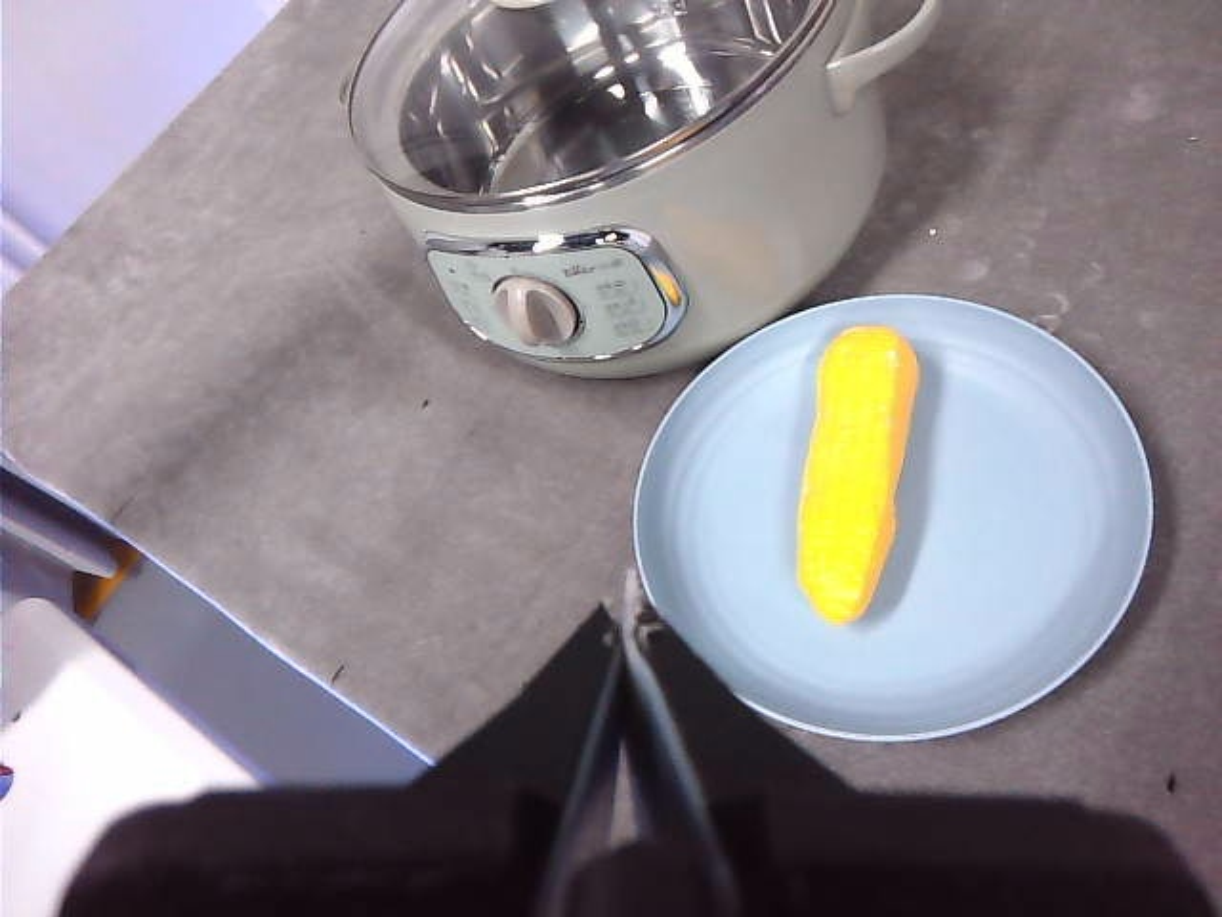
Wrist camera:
Operator: Quick one: the yellow corn wider than 60 mm?
A) No B) Yes
Robot: A
Operator: To reach the lid, which way would the plate at x=1024, y=501 need to slide across the image, right or left?
A) right B) left
Robot: B
Operator: Should the yellow corn go left or right if it is to be horizontally centred in this photo?
A) left B) right
Robot: A
Operator: For moving the yellow corn to the lid, state the direction in the image: up or down.
A) up B) down
Robot: A
Operator: With the lid as the fixed target, is the plate at x=1024, y=501 moved down or up in the image?
A) up B) down
Robot: A
